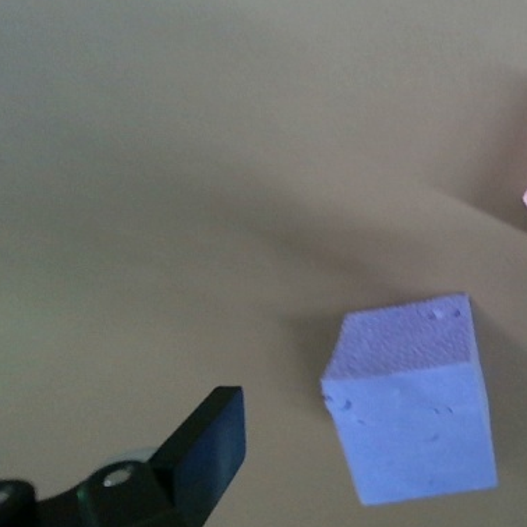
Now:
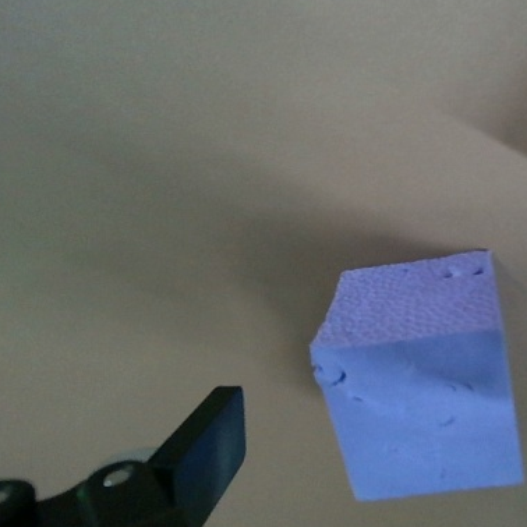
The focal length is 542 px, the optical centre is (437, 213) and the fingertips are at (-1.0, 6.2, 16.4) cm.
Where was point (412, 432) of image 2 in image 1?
[404, 447]
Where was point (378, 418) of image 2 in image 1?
[377, 437]
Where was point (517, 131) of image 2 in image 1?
[485, 197]
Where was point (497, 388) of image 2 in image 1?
[472, 410]
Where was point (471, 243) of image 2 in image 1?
[452, 287]
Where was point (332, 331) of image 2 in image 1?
[338, 367]
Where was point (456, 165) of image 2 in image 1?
[436, 225]
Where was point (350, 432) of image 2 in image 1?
[353, 447]
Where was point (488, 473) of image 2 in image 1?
[468, 479]
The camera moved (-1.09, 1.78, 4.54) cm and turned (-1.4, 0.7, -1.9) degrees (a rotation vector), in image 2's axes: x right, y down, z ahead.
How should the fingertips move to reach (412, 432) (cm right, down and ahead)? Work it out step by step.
Same point in image 1: (404, 447)
Lens distortion: small
Corrected for the turn = (404, 447) rotated by (1.4, -0.7, 1.9) degrees = (390, 430)
Disparity in x = 390 - 412 = -22 px
Pixels from centre = 390 - 437 = -47 px
Depth = (focal length × move right - pixels from centre × move ahead) / disparity = (542 × (-1.09) - (-47) × 4.54) / (-22) = (-590.78 - (-213.38)) / (-22) = -377.4 / (-22) = 17.2 cm
Right of the camera = (x - centre x) × depth / focal length = (412 - 437) × 17.2 / 542 = -0.8 cm
Down from the camera = (y - centre y) × depth / focal length = (432 - 213) × 17.2 / 542 = 6.9 cm
From the fingertips = (right, down, depth) - fingertips = (-0.8, 6.9, 17.2) - (-1.0, 6.2, 16.4) = (0.2, 0.7, 0.8) cm
Between the fingers? maybe
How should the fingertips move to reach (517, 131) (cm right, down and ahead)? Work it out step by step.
Same point in image 1: (485, 197)
Lens distortion: small
Corrected for the turn = (485, 197) rotated by (1.4, -0.7, 1.9) degrees = (479, 185)
Disparity in y = 185 - 131 = 54 px
Pixels from centre = 185 - 213 = -28 px
Depth = (focal length × move down - pixels from centre × move ahead) / disparity = (542 × 1.78 - (-28) × 4.54) / 54 = (964.76 - (-127.12)) / 54 = 1091.88 / 54 = 20.2 cm
Right of the camera = (x - centre x) × depth / focal length = (517 - 437) × 20.2 / 542 = 3.0 cm
Down from the camera = (y - centre y) × depth / focal length = (131 - 213) × 20.2 / 542 = -3.1 cm
From the fingertips = (right, down, depth) - fingertips = (3.0, -3.1, 20.2) - (-1.0, 6.2, 16.4) = (4.0, -9.3, 3.8) cm
Between the fingers? no
